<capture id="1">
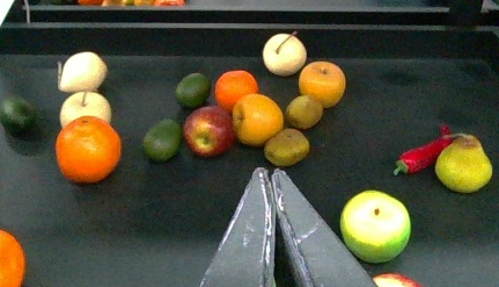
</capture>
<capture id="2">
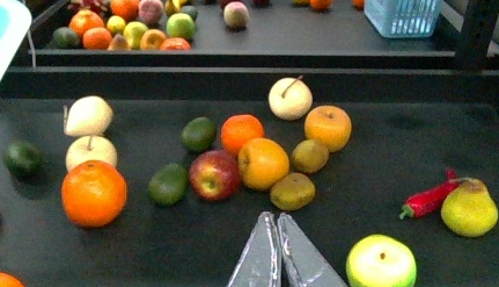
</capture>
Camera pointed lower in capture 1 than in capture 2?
Yes
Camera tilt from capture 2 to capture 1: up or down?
Down
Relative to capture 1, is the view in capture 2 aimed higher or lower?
Higher
